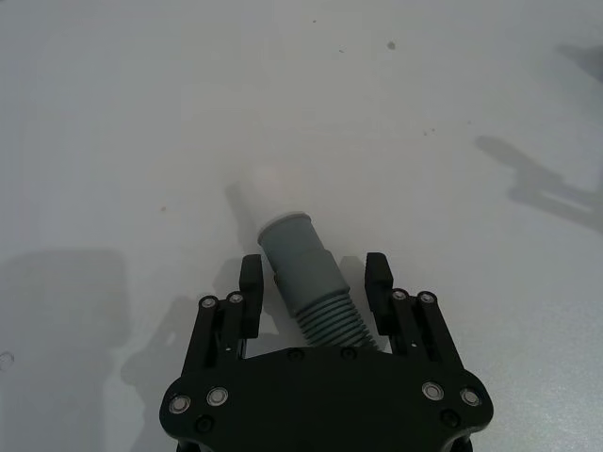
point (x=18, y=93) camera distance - 20 centimeters
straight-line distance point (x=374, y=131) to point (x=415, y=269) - 8 centimeters
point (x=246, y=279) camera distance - 15 centimeters
